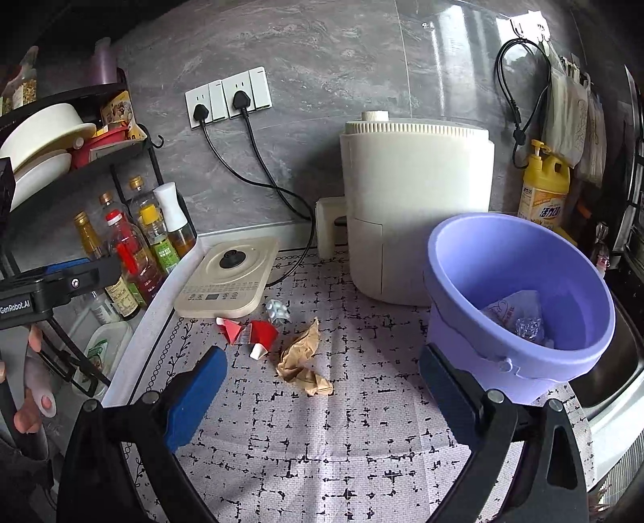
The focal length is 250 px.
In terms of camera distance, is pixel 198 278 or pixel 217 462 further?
pixel 198 278

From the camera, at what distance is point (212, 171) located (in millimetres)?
462

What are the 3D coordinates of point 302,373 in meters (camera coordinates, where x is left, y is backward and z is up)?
(0.022, -0.263, -0.109)

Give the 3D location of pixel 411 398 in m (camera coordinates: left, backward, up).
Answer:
(-0.102, -0.245, -0.139)

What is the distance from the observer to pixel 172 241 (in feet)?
1.546

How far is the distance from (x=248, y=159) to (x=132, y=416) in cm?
49.1

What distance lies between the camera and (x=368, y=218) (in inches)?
11.49

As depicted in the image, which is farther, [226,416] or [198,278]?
[198,278]

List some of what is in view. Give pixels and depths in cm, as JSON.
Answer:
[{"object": "crumpled brown paper", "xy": [303, 359], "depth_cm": 30.0}, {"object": "cream hotplate", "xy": [228, 278], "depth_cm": 43.2}, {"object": "small white blister pack", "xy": [278, 310], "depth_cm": 35.6}, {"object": "purple bucket", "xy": [519, 298], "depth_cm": 22.9}, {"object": "torn red-and-white wrapper", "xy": [248, 333], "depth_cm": 32.7}]

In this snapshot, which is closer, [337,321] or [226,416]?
[226,416]

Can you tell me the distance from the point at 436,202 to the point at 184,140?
1.640 ft

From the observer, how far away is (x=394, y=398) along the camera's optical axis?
0.817 feet

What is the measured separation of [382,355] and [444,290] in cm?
18.0

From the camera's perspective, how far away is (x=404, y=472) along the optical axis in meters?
0.177

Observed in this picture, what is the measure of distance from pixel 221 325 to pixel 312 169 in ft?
1.095

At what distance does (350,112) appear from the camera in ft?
1.262

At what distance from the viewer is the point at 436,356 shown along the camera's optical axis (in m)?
0.094

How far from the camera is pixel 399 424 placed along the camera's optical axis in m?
0.223
